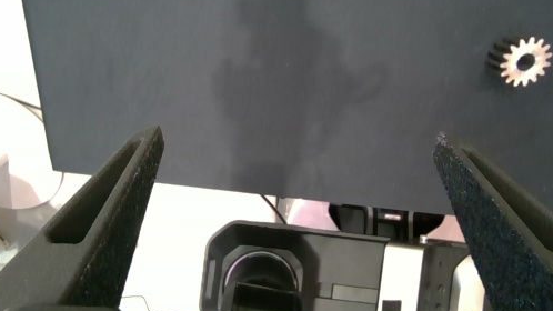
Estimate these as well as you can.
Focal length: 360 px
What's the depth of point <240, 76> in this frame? 13.6 inches
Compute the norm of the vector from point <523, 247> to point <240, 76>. 11.6 inches
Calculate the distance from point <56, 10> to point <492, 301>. 15.0 inches
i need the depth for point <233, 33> 12.9 inches
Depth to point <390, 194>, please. 15.7 inches
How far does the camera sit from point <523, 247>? 3.2 inches
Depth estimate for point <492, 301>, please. 3.7 inches
